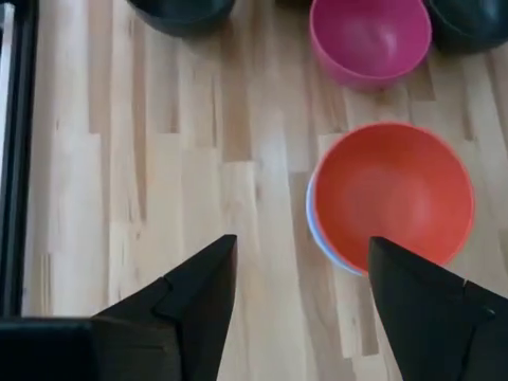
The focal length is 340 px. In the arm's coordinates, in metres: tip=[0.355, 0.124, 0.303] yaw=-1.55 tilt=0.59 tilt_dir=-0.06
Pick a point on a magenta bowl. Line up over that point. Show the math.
Magenta bowl: pixel (370, 38)
Spot straight below the gripper: (272, 270)
Error right in the image ≈ 0.134 m
Error up in the image ≈ 0.312 m
Image right, in the arm's axes = (cos(yaw), sin(yaw)) = (cos(-1.55), sin(-1.55)) = (0.021, -1.000)
Image up, in the arm's axes = (-sin(yaw), cos(yaw)) = (1.000, 0.021)
Move = error right * image right + error up * image up = 0.134 * (0.021, -1.000) + 0.312 * (1.000, 0.021) = (0.315, -0.127) m
Goal = tip + move = (0.355, 0.124) + (0.315, -0.127) = (0.670, -0.003) m
Length of the move = sqrt(0.315^2 + (-0.127)^2) = 0.340 m
Lined up already (within 0.02 m)? 0.340 >= 0.02, so no
